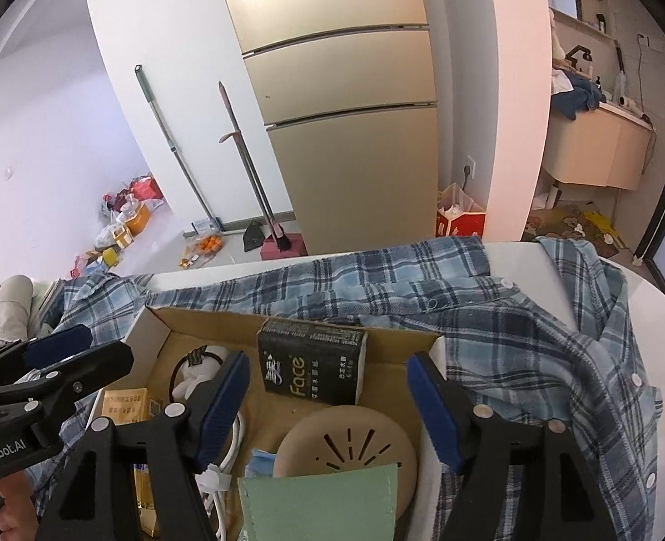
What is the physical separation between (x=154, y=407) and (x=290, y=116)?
0.80m

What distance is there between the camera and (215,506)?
0.12m

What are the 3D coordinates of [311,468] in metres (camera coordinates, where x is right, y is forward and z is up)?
(-0.010, 0.113, -0.097)

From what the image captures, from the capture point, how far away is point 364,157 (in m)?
0.82

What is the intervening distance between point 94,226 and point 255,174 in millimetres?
2195

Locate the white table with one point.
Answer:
(645, 288)

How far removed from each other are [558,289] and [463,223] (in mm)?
910

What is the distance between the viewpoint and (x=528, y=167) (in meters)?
0.85

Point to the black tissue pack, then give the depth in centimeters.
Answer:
(310, 365), 15.5 centimeters

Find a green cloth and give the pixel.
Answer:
[322,519]

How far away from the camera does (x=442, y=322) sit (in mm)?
196

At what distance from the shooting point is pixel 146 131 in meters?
1.15

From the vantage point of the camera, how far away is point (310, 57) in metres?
0.59

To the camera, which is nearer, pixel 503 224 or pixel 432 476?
pixel 432 476

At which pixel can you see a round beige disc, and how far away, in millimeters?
(350, 446), 125 millimeters

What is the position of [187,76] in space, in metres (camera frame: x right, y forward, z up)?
(-0.689, 0.970, 0.950)

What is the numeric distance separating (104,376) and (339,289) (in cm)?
19.1

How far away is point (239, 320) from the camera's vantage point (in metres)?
0.19

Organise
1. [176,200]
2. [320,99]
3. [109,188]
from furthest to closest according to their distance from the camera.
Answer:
[109,188], [176,200], [320,99]

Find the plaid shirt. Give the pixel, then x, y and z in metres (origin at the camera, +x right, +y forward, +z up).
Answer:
[531, 342], at (0.135, 0.149, -0.047)

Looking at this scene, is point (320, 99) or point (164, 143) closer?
point (320, 99)

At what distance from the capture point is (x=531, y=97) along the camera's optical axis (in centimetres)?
64.0
